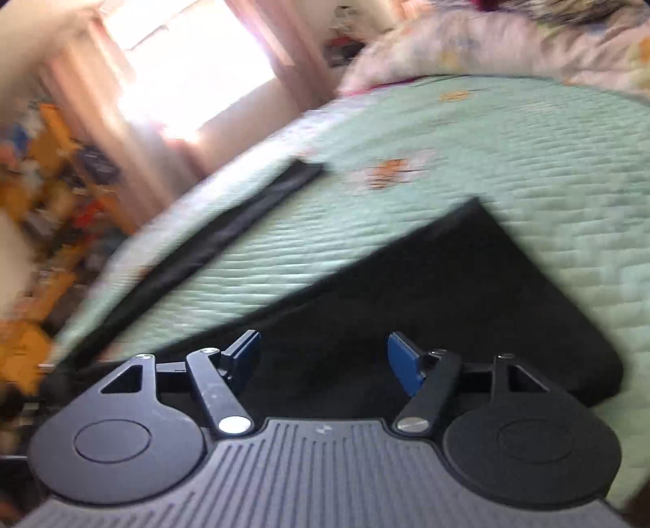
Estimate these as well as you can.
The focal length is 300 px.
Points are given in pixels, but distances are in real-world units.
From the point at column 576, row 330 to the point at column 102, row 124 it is 284.1 centimetres.
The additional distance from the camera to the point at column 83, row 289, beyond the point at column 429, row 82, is 117.8 centimetres.
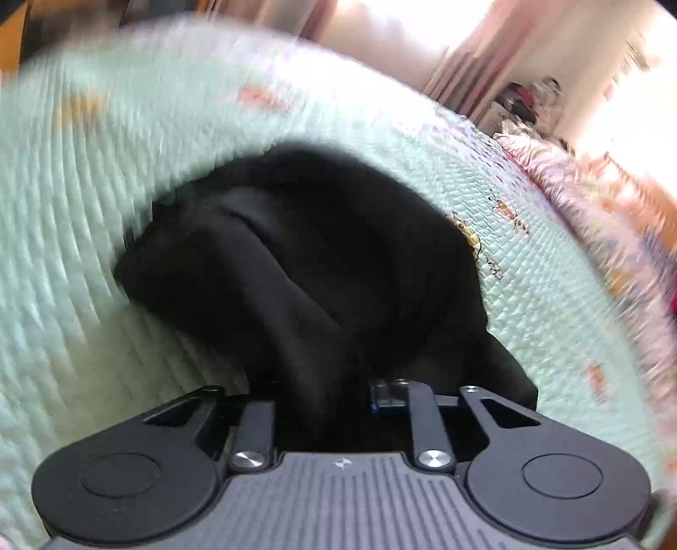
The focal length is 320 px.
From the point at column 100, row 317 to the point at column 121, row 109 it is 33.2 centimetres.
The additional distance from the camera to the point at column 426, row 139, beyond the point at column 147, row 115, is 39.6 centimetres.
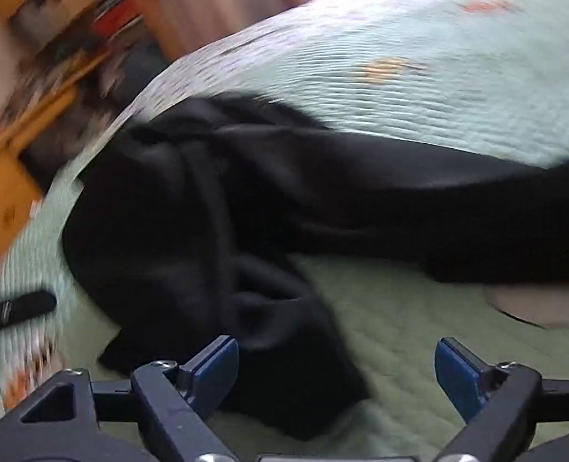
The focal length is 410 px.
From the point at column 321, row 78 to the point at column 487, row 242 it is 50.3 centimetres.
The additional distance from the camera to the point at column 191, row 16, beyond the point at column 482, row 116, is 187.5 centimetres.
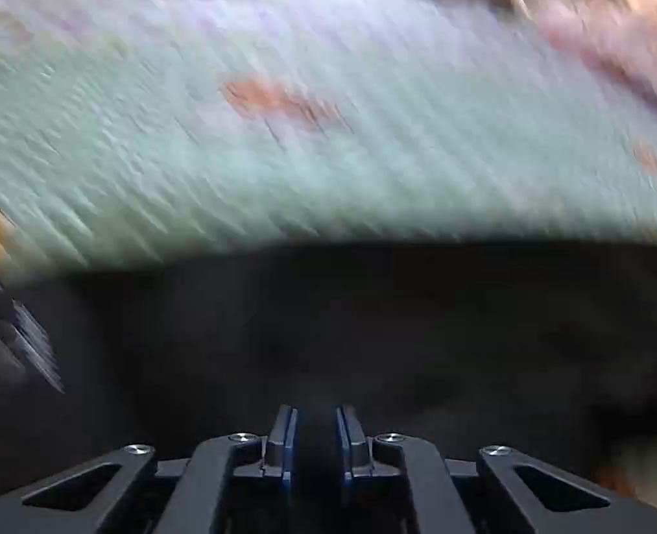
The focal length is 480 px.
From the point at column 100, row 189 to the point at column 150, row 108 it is 12.3 centimetres.
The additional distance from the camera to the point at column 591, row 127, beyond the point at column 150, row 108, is 25.1 centimetres.
